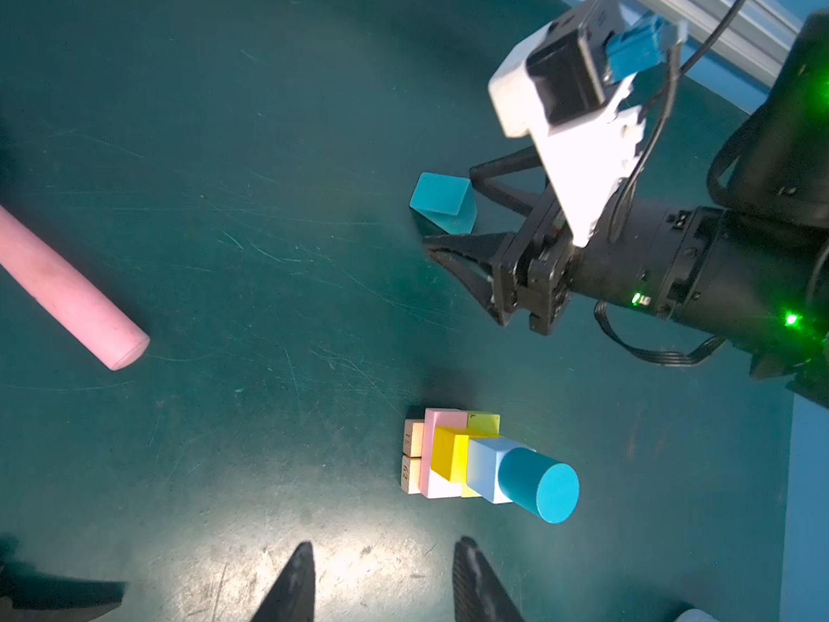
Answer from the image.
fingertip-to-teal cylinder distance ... 12.8 cm.
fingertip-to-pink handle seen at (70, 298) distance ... 20.0 cm.
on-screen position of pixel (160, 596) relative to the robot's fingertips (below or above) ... Below.
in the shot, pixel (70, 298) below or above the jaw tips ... Above.
